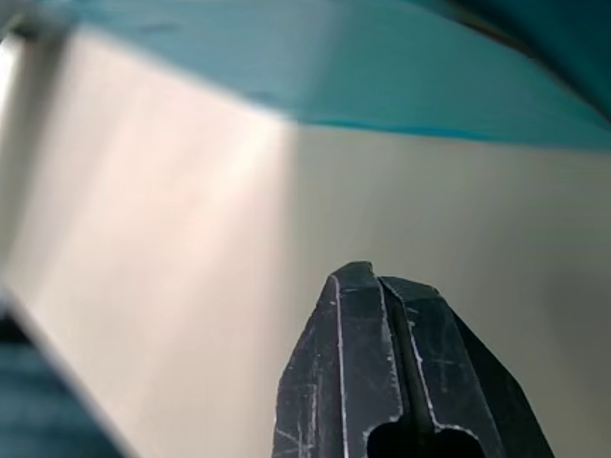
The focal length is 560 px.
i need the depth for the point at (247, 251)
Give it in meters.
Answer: 0.179
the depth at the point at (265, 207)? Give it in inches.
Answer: 7.0
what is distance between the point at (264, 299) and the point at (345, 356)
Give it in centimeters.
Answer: 10.3
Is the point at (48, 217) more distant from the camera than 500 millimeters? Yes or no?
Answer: No
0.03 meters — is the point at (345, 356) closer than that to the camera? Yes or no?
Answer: No
